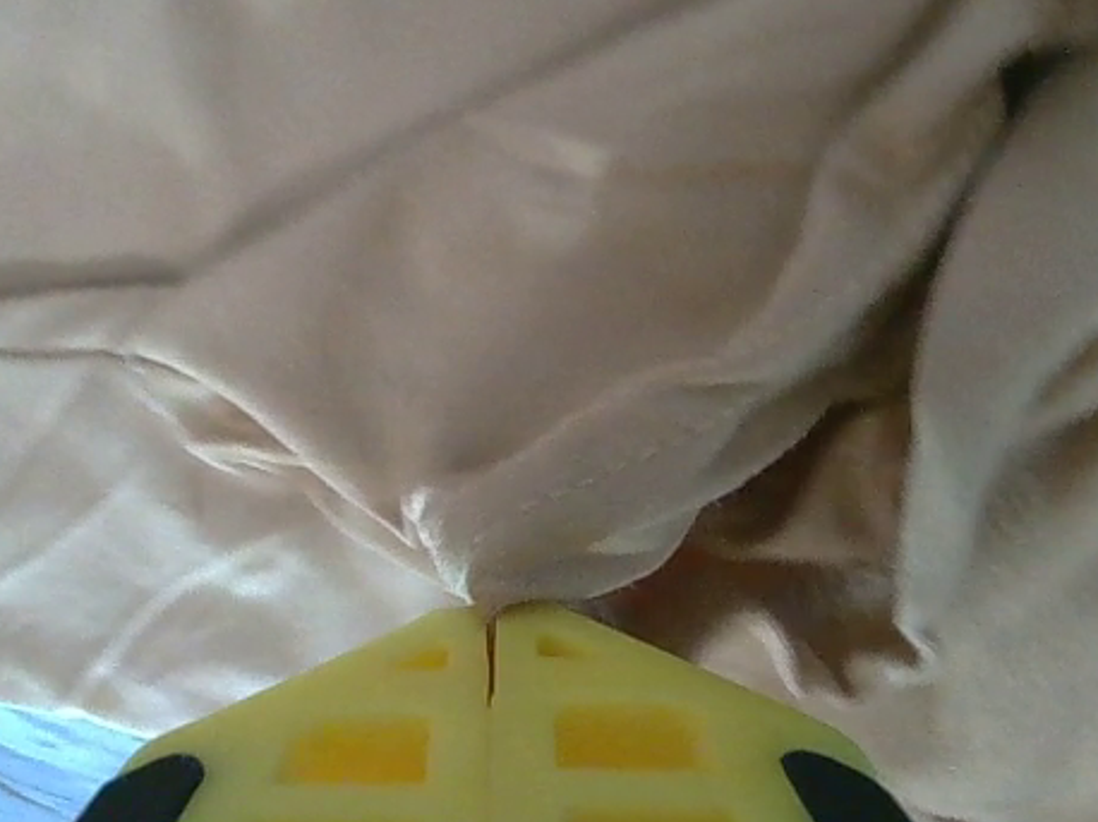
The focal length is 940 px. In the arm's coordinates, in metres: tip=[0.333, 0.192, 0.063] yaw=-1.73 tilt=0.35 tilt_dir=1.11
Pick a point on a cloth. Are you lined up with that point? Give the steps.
Cloth: pixel (595, 514)
Going straight down, the gripper lands at: (521, 589)
Error right in the picture ≈ 0.007 m
Error up in the picture ≈ 0.007 m
Picture right, in the arm's axes = (cos(yaw), sin(yaw)) = (cos(-1.73), sin(-1.73)) = (-0.159, -0.987)
Picture up, in the arm's axes = (-sin(yaw), cos(yaw)) = (0.987, -0.159)
Move = error right × picture right + error up × picture up = 0.007 × (-0.159, -0.987) + 0.007 × (0.987, -0.159) = (0.006, -0.008) m
New position = tip + move = (0.333, 0.192) + (0.006, -0.008) = (0.339, 0.184) m
Distance to move = √(0.006² + (-0.008)²) = 0.010 m
Lined up (within 0.02 m)? 0.010 < 0.02, so yes
